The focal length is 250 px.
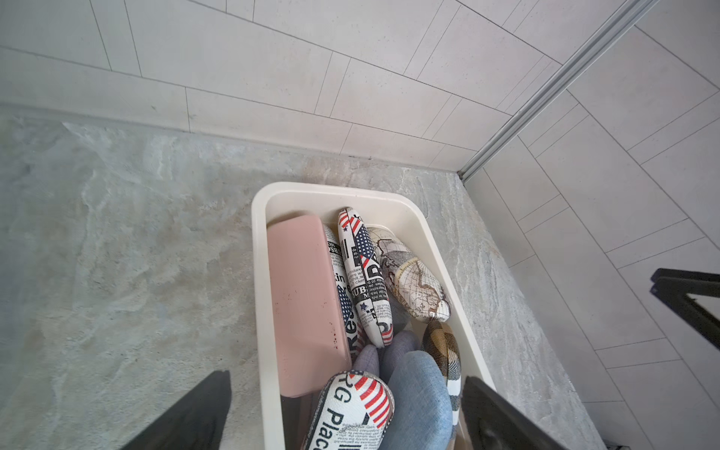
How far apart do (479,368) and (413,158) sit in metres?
0.56

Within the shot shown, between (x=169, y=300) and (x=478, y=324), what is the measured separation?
54.8 cm

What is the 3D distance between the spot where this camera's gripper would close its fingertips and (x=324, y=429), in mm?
112

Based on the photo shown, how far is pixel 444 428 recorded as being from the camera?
167 mm

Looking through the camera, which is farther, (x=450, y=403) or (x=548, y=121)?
(x=548, y=121)

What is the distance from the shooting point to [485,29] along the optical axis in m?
0.48

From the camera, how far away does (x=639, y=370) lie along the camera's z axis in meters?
0.52

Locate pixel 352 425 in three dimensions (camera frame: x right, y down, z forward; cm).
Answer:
(0.2, 12.4, 17.6)

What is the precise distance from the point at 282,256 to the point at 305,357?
99 mm

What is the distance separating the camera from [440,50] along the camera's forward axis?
0.49 m

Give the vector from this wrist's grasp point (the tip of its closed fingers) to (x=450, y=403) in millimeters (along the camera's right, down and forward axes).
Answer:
(75, 67, 93)

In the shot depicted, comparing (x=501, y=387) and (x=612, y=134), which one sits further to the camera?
(x=612, y=134)

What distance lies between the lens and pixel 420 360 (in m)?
0.20

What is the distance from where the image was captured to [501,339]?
529 millimetres

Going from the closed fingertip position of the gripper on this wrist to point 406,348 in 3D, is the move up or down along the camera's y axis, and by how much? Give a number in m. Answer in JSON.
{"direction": "down", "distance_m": 0.053}

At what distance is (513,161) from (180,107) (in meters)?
0.82

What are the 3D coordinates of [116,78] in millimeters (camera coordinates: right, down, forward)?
(-379, -241, 408)

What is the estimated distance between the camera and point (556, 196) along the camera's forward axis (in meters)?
0.63

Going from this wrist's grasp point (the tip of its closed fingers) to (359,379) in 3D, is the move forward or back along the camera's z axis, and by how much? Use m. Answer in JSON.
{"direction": "forward", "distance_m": 0.087}

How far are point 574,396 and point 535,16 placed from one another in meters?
0.73

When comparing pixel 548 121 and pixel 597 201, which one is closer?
pixel 597 201

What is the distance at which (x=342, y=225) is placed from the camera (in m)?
0.32

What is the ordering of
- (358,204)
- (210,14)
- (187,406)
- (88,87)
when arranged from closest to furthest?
(187,406), (358,204), (210,14), (88,87)

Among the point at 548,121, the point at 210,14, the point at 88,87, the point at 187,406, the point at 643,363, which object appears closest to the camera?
the point at 187,406

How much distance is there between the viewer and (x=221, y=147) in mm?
483

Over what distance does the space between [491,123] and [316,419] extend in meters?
0.77

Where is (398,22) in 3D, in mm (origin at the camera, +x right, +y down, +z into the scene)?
(85, -349, 437)
